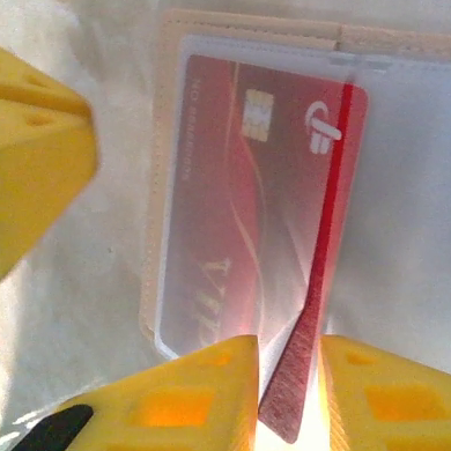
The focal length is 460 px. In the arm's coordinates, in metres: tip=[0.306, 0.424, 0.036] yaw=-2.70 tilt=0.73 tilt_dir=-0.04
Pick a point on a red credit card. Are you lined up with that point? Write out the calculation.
Red credit card: pixel (258, 134)
Going straight down, the gripper lands at: (323, 335)
Offset right in the image ≈ -0.025 m
Offset up in the image ≈ 0.045 m
Image right, in the arm's axes = (cos(yaw), sin(yaw)) = (cos(-2.70), sin(-2.70)) = (-0.904, -0.427)
Image up, in the arm's axes = (-sin(yaw), cos(yaw)) = (0.427, -0.904)
Move = offset right × image right + offset up × image up = -0.025 × (-0.904, -0.427) + 0.045 × (0.427, -0.904) = (0.042, -0.030) m
New position = tip + move = (0.306, 0.424) + (0.042, -0.030) = (0.348, 0.394) m
Distance to move = √(0.042² + (-0.030)²) = 0.052 m
Lined up (within 0.02 m)? 0.052 ≥ 0.02, so no
